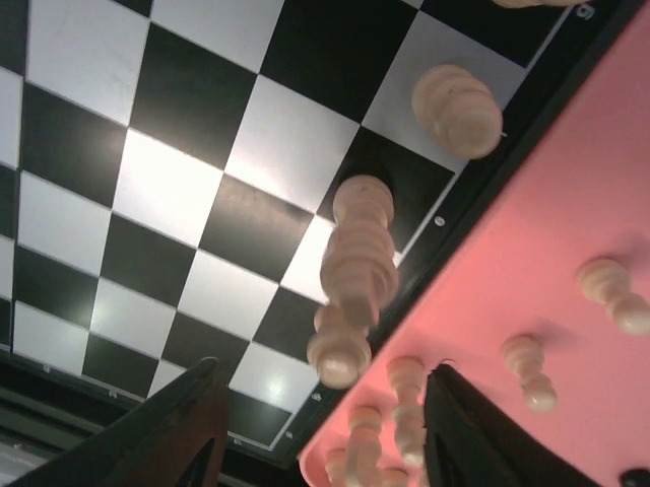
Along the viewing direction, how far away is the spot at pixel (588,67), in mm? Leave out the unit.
101
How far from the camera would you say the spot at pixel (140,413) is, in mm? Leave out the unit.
65
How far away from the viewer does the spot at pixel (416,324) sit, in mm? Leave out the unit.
163
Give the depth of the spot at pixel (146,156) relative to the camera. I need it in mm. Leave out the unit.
125
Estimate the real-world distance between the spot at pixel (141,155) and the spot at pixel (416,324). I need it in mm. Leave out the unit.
120
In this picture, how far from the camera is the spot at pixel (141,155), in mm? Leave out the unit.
125
